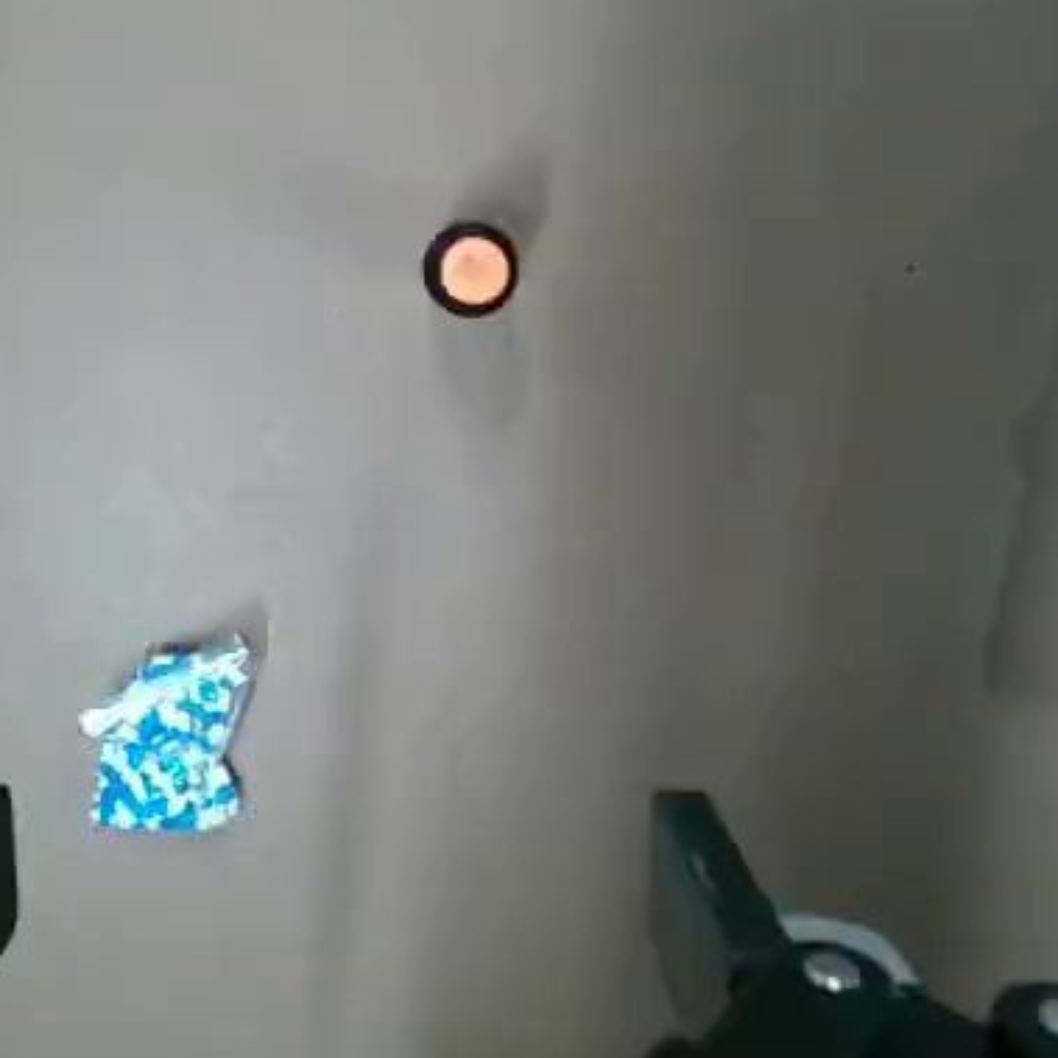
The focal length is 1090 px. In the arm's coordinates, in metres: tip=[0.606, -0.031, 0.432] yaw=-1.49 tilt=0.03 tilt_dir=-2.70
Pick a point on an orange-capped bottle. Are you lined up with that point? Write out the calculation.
Orange-capped bottle: at (470, 269)
Going straight down, the gripper lands at: (386, 430)
Offset right in the picture ≈ 0.039 m
Offset up in the picture ≈ 0.083 m
Picture right, in the arm's axes = (cos(yaw), sin(yaw)) = (cos(-1.49), sin(-1.49)) = (0.081, -0.997)
Picture up, in the arm's axes = (-sin(yaw), cos(yaw)) = (0.997, 0.081)
Move = offset right · picture right + offset up · picture up = 0.039 · (0.081, -0.997) + 0.083 · (0.997, 0.081) = (0.086, -0.032) m
New position = tip + move = (0.606, -0.031) + (0.086, -0.032) = (0.692, -0.063) m
Distance to move = √(0.086² + (-0.032)²) = 0.092 m
Lined up (within 0.02 m)? 0.092 ≥ 0.02, so no
